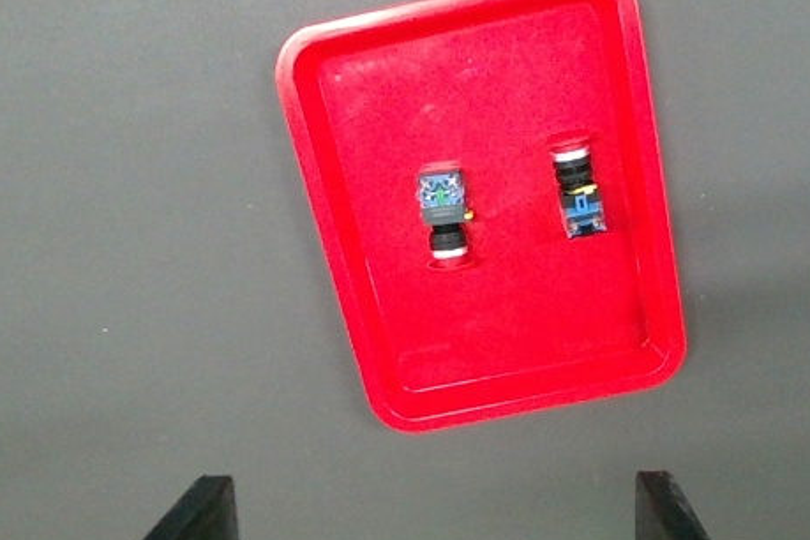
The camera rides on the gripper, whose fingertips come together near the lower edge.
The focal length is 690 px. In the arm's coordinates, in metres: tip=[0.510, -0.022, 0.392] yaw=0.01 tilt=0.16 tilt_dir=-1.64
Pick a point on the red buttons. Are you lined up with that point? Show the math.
Red buttons: at (443, 216)
Spot straight below the gripper: (474, 214)
Error right in the image ≈ -0.022 m
Error up in the image ≈ 0.005 m
Image right, in the arm's axes = (cos(yaw), sin(yaw)) = (cos(0.01), sin(0.01)) = (1.000, 0.010)
Image up, in the arm's axes = (-sin(yaw), cos(yaw)) = (-0.010, 1.000)
Move = error right × image right + error up × image up = -0.022 × (1.000, 0.010) + 0.005 × (-0.010, 1.000) = (-0.022, 0.005) m
Goal = tip + move = (0.510, -0.022) + (-0.022, 0.005) = (0.488, -0.017) m
Distance to move = √((-0.022)² + 0.005²) = 0.023 m
Lined up (within 0.02 m)? 0.023 ≥ 0.02, so no
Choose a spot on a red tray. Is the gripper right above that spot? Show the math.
Red tray: at (495, 343)
Spot straight below the gripper: (474, 214)
Error right in the image ≈ 0.014 m
Error up in the image ≈ -0.113 m
Image right, in the arm's axes = (cos(yaw), sin(yaw)) = (cos(0.01), sin(0.01)) = (1.000, 0.010)
Image up, in the arm's axes = (-sin(yaw), cos(yaw)) = (-0.010, 1.000)
Move = error right × image right + error up × image up = 0.014 × (1.000, 0.010) + (-0.113) × (-0.010, 1.000) = (0.015, -0.113) m
Goal = tip + move = (0.510, -0.022) + (0.015, -0.113) = (0.525, -0.135) m
Distance to move = √(0.015² + (-0.113)²) = 0.114 m
Lined up (within 0.02 m)? 0.114 ≥ 0.02, so no
